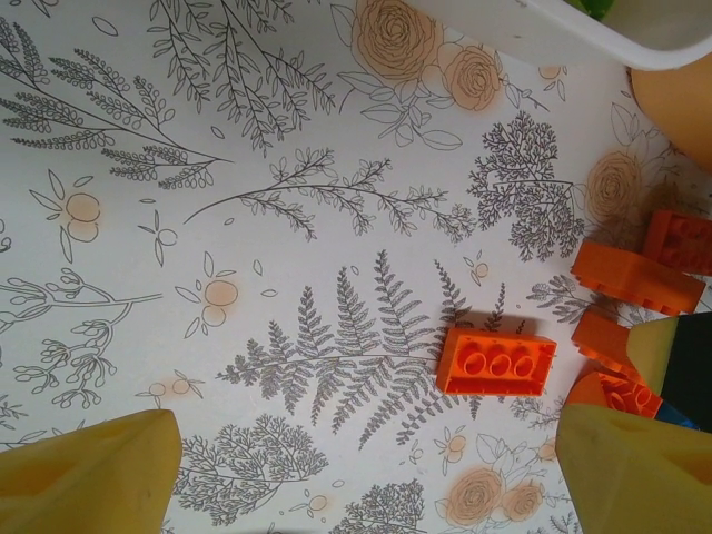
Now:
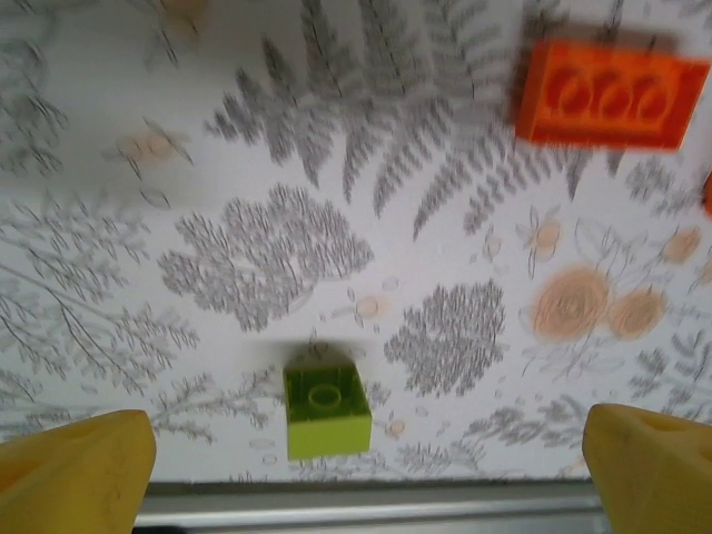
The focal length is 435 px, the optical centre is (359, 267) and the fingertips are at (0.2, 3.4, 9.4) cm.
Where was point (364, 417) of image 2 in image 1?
out of view
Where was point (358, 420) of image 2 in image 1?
out of view
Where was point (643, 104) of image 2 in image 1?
[518, 365]
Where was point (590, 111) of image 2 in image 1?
[484, 370]
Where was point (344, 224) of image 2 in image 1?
[308, 440]
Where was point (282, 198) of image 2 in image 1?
[265, 423]
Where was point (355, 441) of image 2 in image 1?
out of view
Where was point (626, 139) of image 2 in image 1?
[508, 388]
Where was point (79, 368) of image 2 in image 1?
out of view
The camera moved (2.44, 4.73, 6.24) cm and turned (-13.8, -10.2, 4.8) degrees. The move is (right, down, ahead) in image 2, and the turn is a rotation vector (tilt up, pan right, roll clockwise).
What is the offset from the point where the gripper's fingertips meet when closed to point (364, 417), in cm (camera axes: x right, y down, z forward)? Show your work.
In image 1: out of view, so can't triangulate
Depth by eye ≈ 16.2 cm
Right of the camera = (x − centre x) × depth / focal length = (364 − 359) × 16.2 / 435 = 0.2 cm
Down from the camera = (y − centre y) × depth / focal length = (417 − 267) × 16.2 / 435 = 5.6 cm
Offset = (right, down, depth) − fingertips = (0.2, 5.6, 16.2) − (0.2, 3.4, 9.4) = (0.0, 2.2, 6.8) cm
Between the fingers? no
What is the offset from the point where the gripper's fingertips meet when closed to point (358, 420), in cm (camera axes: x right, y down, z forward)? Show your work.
In image 1: out of view, so can't triangulate
Depth by eye ≈ 16.2 cm
Right of the camera = (x − centre x) × depth / focal length = (358 − 359) × 16.2 / 435 = 0.0 cm
Down from the camera = (y − centre y) × depth / focal length = (420 − 267) × 16.2 / 435 = 5.7 cm
Offset = (right, down, depth) − fingertips = (0.0, 5.7, 16.2) − (0.2, 3.4, 9.4) = (-0.2, 2.3, 6.8) cm
Between the fingers? no
